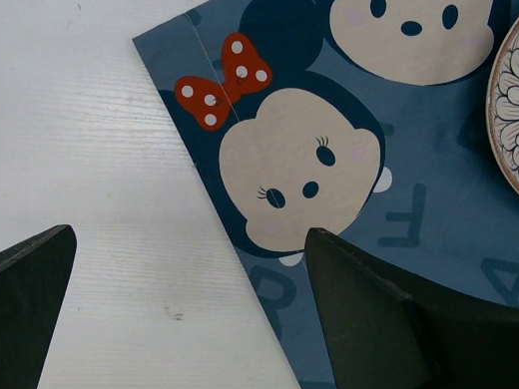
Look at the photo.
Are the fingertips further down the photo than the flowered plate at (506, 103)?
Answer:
Yes
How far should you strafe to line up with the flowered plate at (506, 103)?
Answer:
Right: 0.257 m
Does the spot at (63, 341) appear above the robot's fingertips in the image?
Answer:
No
